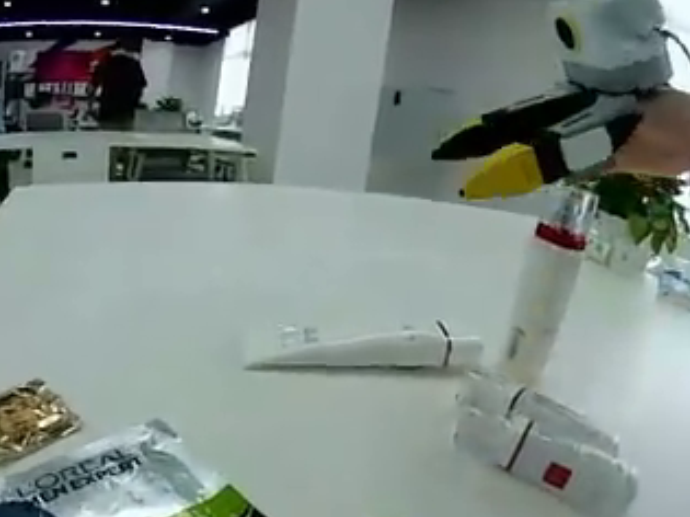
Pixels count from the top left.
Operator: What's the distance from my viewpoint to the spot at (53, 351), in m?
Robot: 0.269
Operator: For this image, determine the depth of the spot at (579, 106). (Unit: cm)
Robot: 28.8
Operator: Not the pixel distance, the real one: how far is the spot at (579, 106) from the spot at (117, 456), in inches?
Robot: 14.2
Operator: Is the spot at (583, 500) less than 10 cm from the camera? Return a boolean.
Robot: False
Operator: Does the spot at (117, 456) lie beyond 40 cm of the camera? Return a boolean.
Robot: False
